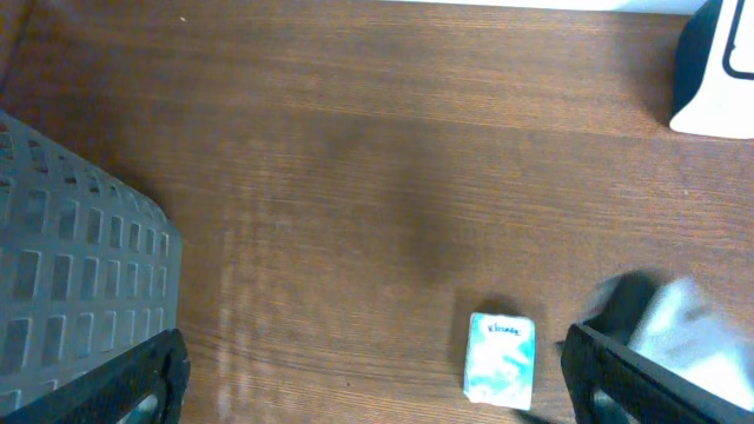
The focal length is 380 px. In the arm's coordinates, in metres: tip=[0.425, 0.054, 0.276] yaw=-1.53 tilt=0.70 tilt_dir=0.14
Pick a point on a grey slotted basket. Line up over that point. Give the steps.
Grey slotted basket: pixel (90, 239)
Where the gripper would land: (401, 318)
Offset right in the picture: about -0.209 m
Offset up in the picture: about 0.053 m
Picture right, in the arm's axes = (cos(yaw), sin(yaw)) = (cos(-1.53), sin(-1.53)) = (0.041, -0.999)
Picture up, in the arm's axes = (-sin(yaw), cos(yaw)) = (0.999, 0.041)
Move = offset right * picture right + offset up * picture up = -0.209 * (0.041, -0.999) + 0.053 * (0.999, 0.041) = (0.044, 0.211) m
Target = tip + move = (0.425, 0.054) + (0.044, 0.211) = (0.469, 0.265) m
Distance to move = sqrt(0.044^2 + 0.211^2) = 0.216 m
Lined up before moving (within 0.02 m)? 0.216 >= 0.02, so no
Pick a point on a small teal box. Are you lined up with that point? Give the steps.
Small teal box: pixel (498, 376)
Where the gripper would land: (401, 318)
Offset right in the picture: about 0.085 m
Offset up in the picture: about -0.048 m
Picture right, in the arm's axes = (cos(yaw), sin(yaw)) = (cos(-1.53), sin(-1.53)) = (0.041, -0.999)
Picture up, in the arm's axes = (-sin(yaw), cos(yaw)) = (0.999, 0.041)
Move = offset right * picture right + offset up * picture up = 0.085 * (0.041, -0.999) + (-0.048) * (0.999, 0.041) = (-0.044, -0.087) m
Target = tip + move = (0.425, 0.054) + (-0.044, -0.087) = (0.381, -0.033) m
Distance to move = sqrt((-0.044)^2 + (-0.087)^2) = 0.097 m
Lined up (within 0.02 m)? 0.097 >= 0.02, so no
